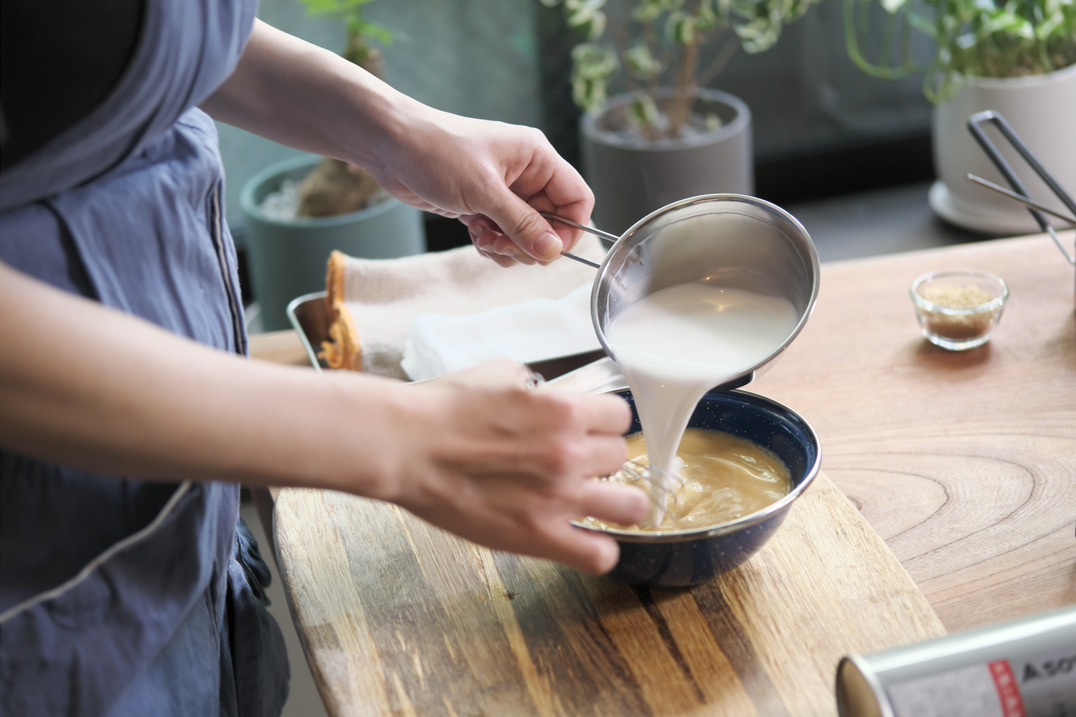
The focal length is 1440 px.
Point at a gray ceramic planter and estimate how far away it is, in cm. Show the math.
Position in the image: (315, 240)
Endpoints: (249, 255), (421, 221)
Apparent size = sqrt((421 - 249)**2 + (255 - 221)**2) = 175 px
Real size ~ 19.2 cm
Depth = focal length * real size / apparent size = 1440 * 19.2 / 175 = 158.0 cm
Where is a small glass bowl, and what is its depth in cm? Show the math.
Position in the image: (951, 311)
Endpoints: (916, 309), (1004, 305)
Apparent size = sqrt((1004 - 916)**2 + (309 - 305)**2) = 88 px
Real size ~ 6.5 cm
Depth = focal length * real size / apparent size = 1440 * 6.5 / 88 = 106.4 cm
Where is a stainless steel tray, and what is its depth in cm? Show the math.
Position in the image: (318, 333)
Endpoints: (288, 317), (602, 358)
Apparent size = sqrt((602 - 288)**2 + (358 - 317)**2) = 317 px
Real size ~ 25.4 cm
Depth = focal length * real size / apparent size = 1440 * 25.4 / 317 = 115.4 cm
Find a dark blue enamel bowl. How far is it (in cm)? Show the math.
Position in the image: (733, 534)
Endpoints: (649, 586), (791, 409)
Apparent size = sqrt((791 - 649)**2 + (586 - 409)**2) = 227 px
Real size ~ 13.2 cm
Depth = focal length * real size / apparent size = 1440 * 13.2 / 227 = 83.7 cm
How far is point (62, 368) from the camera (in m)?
0.70
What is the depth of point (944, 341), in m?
1.07
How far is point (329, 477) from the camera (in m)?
0.72
